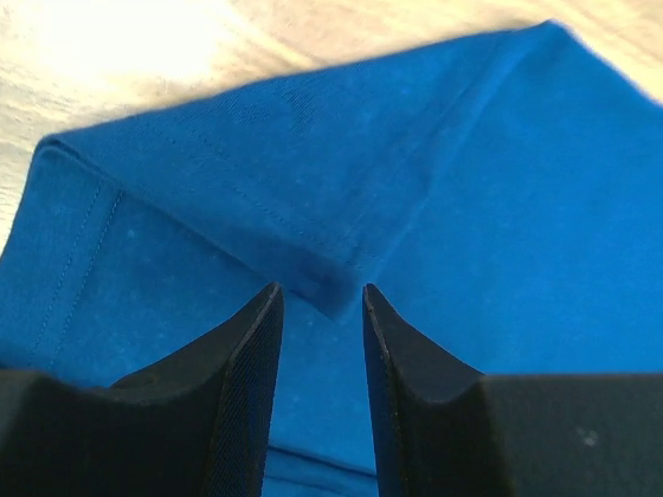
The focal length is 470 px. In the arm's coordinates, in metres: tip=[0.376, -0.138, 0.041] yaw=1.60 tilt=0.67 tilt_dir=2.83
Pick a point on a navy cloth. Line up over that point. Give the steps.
Navy cloth: pixel (490, 175)
Spot straight below the gripper: (307, 275)
Gap right in the picture ≈ 0.072 m
Gap up in the picture ≈ 0.034 m
Picture right, in the arm's axes = (cos(yaw), sin(yaw)) = (cos(1.60), sin(1.60)) = (-0.029, 1.000)
Picture up, in the arm's axes = (-sin(yaw), cos(yaw)) = (-1.000, -0.029)
Move = gap right · picture right + gap up · picture up = 0.072 · (-0.029, 1.000) + 0.034 · (-1.000, -0.029) = (-0.036, 0.071) m
Goal = tip + move = (0.376, -0.138) + (-0.036, 0.071) = (0.340, -0.067) m
Distance to move = √((-0.036)² + 0.071²) = 0.080 m
Lined up before moving (within 0.02 m)? 0.080 ≥ 0.02, so no
